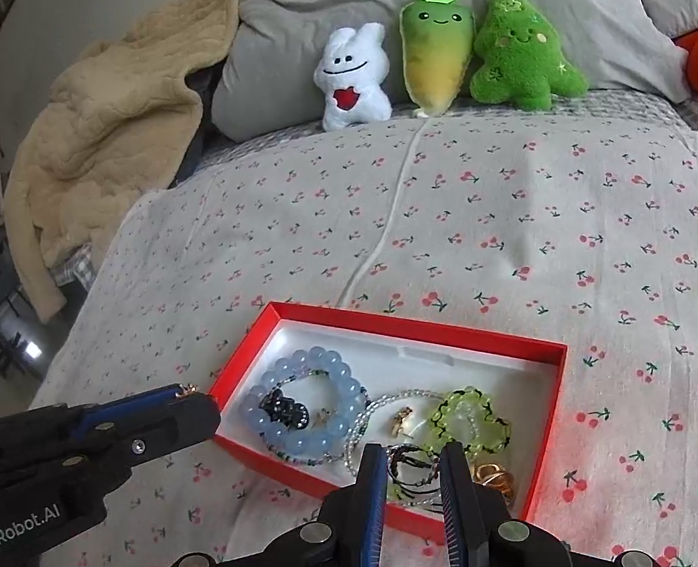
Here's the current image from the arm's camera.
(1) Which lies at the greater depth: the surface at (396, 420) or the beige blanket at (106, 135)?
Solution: beige blanket at (106, 135)
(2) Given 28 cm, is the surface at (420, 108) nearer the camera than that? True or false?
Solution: false
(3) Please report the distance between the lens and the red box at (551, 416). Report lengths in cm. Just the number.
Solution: 13.5
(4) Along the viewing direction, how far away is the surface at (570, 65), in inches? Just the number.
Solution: 17.4
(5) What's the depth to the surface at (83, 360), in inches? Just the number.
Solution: 17.0
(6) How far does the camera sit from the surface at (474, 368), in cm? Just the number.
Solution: 18.4
